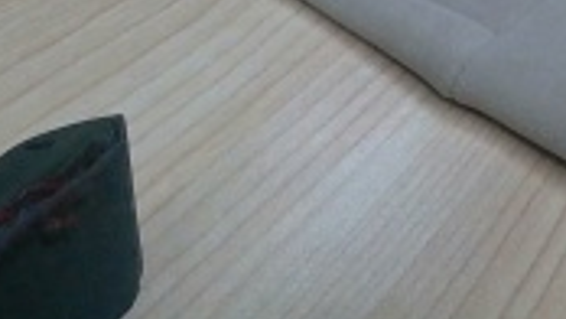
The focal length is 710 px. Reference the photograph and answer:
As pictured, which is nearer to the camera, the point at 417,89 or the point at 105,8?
the point at 417,89

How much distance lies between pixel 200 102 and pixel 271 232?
38 millimetres

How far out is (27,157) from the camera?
0.079 metres

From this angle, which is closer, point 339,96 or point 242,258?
point 242,258

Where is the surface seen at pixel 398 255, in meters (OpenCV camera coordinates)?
(0.022, 0.018, 0.132)

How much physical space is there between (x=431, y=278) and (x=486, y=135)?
0.120 feet

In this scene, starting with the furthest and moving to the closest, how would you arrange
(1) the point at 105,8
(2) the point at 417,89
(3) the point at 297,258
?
(1) the point at 105,8 > (2) the point at 417,89 > (3) the point at 297,258

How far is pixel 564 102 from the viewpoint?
0.474 feet

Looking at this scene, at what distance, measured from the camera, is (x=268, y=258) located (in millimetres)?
134

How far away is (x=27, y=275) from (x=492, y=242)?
8.8 cm

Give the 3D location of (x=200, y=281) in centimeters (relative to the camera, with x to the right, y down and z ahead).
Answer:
(-1.4, 2.2, 13.3)

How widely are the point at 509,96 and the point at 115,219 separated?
0.317ft

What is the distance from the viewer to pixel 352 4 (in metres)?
0.172

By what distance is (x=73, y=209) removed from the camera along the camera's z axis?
7.6cm

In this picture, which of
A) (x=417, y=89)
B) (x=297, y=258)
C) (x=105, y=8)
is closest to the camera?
(x=297, y=258)

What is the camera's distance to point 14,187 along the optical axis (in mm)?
73

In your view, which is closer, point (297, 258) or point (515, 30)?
point (297, 258)

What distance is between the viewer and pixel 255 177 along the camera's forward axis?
14.5cm

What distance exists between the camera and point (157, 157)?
0.495ft

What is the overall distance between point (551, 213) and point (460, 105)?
3.2cm

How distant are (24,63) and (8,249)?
0.369ft

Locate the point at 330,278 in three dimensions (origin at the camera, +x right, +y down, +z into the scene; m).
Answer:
(0.009, 0.021, 0.130)

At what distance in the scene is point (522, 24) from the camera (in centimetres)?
16.3
